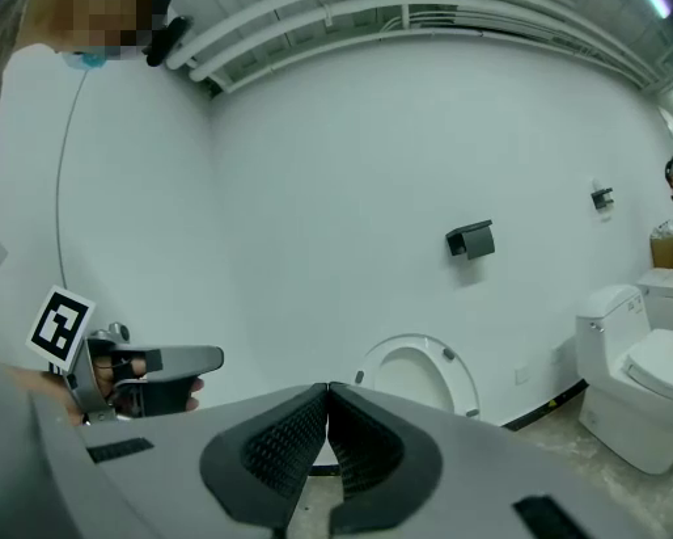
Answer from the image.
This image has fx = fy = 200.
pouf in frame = 0.
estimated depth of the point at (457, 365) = 0.481 m.
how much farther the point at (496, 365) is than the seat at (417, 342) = 0.196 m.
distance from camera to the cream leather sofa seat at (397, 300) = Not in frame.
